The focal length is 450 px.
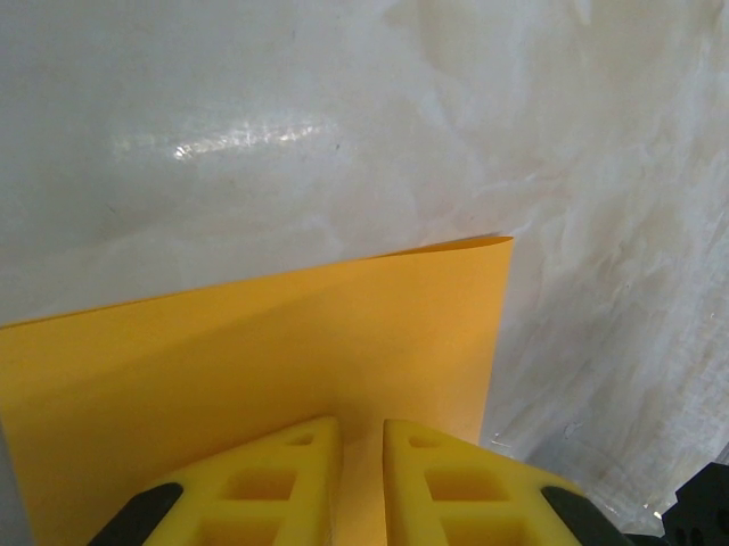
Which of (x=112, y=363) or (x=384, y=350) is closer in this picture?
(x=112, y=363)

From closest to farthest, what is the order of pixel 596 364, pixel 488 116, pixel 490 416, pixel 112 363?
pixel 112 363 → pixel 488 116 → pixel 490 416 → pixel 596 364

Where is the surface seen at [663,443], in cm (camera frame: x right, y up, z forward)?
(19.1, -10.4, 27.7)

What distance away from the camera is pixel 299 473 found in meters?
0.07

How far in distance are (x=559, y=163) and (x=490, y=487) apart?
0.278 feet

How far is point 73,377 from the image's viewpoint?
0.195 ft

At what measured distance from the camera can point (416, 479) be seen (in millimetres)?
66

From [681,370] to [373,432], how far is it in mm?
237

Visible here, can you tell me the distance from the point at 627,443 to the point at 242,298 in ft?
0.77

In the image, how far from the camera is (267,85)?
0.212ft

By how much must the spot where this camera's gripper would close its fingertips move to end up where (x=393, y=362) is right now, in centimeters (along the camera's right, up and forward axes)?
(0.7, 1.6, 0.4)

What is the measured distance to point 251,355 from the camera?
7.5 centimetres

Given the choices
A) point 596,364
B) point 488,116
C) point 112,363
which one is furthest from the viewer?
point 596,364

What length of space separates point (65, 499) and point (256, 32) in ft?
0.24

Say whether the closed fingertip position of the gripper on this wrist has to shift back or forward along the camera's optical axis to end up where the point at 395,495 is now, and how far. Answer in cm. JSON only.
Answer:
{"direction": "back", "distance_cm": 2.6}

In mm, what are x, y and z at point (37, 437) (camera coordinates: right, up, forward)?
(-43, -21, 59)

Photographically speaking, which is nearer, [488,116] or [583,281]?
[488,116]

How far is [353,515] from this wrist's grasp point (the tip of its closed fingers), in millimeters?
25

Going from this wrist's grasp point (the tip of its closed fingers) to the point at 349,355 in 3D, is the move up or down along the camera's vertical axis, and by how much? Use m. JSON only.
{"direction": "up", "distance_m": 0.019}

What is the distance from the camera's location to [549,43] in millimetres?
100

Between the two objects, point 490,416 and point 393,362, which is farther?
point 490,416

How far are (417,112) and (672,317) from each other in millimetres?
199

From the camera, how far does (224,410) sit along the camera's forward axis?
75mm

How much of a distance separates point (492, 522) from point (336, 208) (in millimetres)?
53

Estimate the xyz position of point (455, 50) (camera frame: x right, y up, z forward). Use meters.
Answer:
(0.018, 0.043, 0.084)

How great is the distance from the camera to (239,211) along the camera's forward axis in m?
0.07

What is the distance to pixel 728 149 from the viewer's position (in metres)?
0.19
